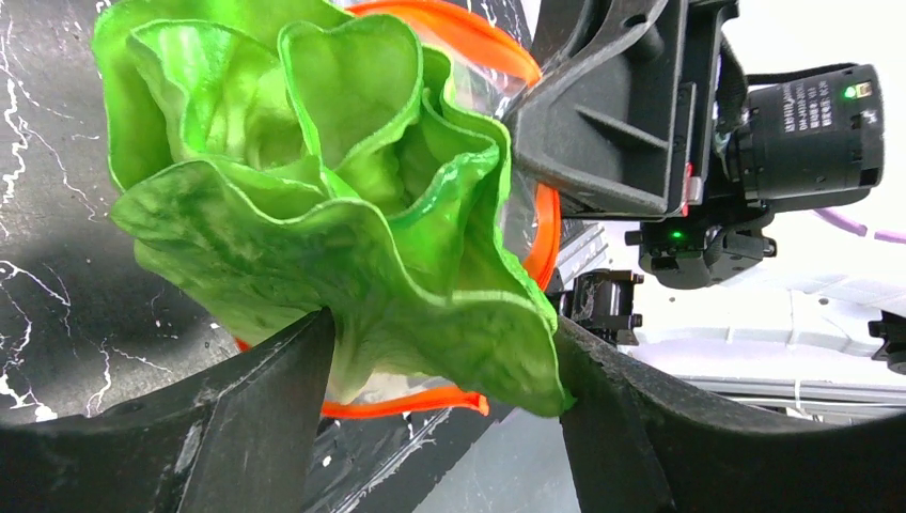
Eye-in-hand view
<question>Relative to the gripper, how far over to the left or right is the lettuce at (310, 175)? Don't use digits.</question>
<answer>left: three centimetres</answer>
